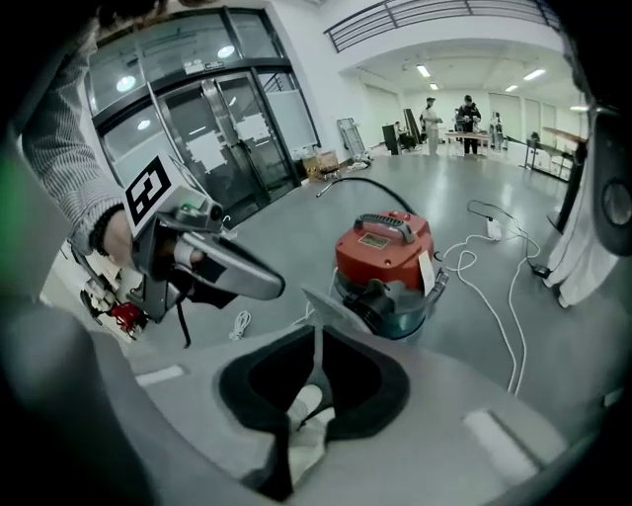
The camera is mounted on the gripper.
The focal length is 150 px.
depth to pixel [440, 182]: 1.36m
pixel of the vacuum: [384, 259]
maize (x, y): Not in view
